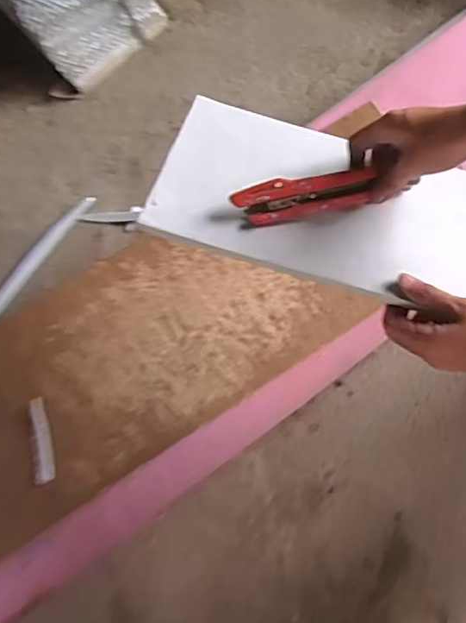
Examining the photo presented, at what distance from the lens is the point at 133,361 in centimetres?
71.2

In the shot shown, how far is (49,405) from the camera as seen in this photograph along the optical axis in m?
0.712

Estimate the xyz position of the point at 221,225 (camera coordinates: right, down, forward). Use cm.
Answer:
(-0.7, -7.1, 46.2)

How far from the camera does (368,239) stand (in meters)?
0.457

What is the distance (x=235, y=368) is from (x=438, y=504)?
29.9 centimetres

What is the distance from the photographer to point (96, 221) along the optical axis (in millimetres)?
779

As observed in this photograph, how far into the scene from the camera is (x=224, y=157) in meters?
0.487

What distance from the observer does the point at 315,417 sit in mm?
743

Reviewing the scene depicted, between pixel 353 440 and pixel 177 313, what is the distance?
267 mm

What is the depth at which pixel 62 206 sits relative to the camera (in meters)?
0.786

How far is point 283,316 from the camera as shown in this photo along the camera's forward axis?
693 mm

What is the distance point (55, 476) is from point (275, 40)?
23.85 inches

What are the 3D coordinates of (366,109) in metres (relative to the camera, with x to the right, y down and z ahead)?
(0.170, -0.259, 0.691)

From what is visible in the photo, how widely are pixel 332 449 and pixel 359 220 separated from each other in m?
0.371

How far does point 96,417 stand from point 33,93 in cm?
43.7

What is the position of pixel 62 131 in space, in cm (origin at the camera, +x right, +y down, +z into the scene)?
(-22.5, -24.7, 78.9)

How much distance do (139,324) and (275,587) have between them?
339 mm

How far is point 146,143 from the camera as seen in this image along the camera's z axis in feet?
2.532
